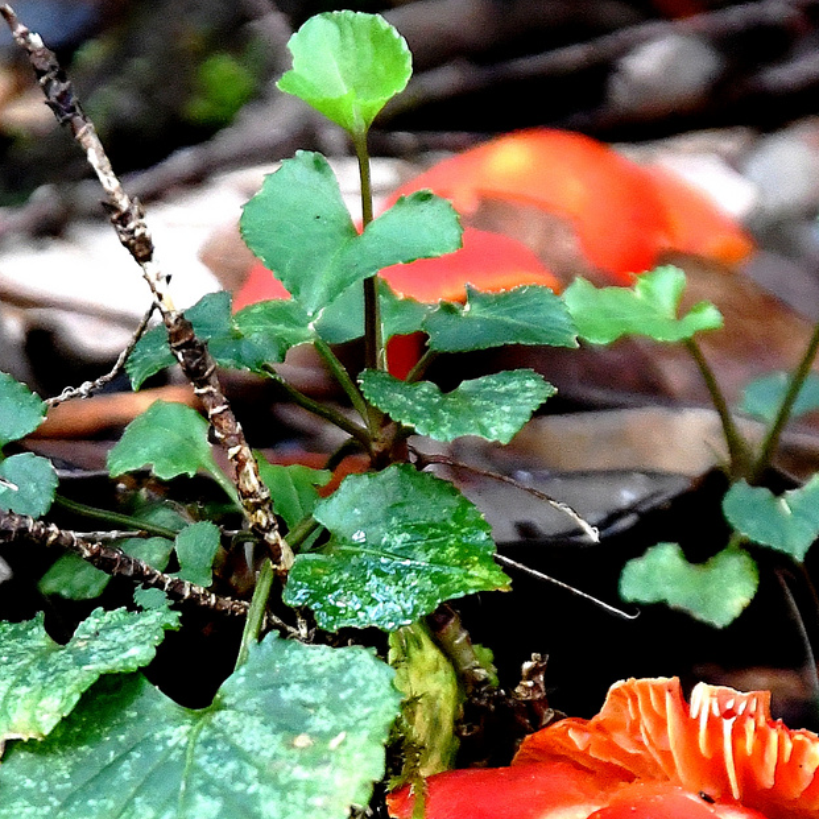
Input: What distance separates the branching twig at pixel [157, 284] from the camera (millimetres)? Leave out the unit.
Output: 152
